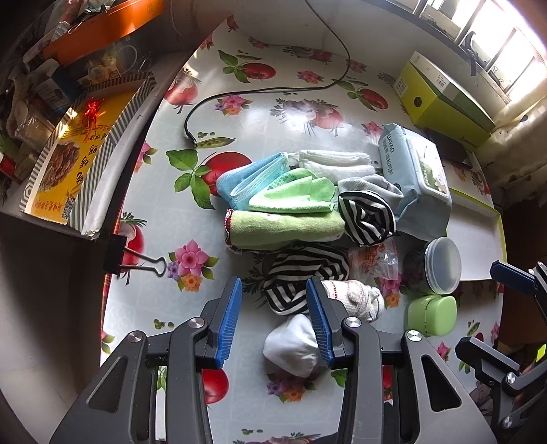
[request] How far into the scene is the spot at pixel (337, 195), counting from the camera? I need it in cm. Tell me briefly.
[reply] Around 23.2 cm.
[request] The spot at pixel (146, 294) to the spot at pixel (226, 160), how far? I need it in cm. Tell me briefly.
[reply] About 19.6 cm, straight-line.
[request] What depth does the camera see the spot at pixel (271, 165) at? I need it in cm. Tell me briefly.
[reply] Close to 23.1 cm.
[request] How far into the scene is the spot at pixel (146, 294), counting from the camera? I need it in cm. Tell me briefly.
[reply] Somewhere near 20.5 cm.
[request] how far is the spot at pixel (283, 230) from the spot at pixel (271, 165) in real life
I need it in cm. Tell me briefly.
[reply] Roughly 8.7 cm in a straight line.
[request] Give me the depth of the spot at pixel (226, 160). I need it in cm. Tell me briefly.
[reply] Somewhere near 26.1 cm.
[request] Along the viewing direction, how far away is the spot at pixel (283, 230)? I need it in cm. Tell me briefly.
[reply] It's about 18.5 cm away.
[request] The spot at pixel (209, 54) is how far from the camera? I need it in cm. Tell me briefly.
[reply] Somewhere near 28.2 cm.
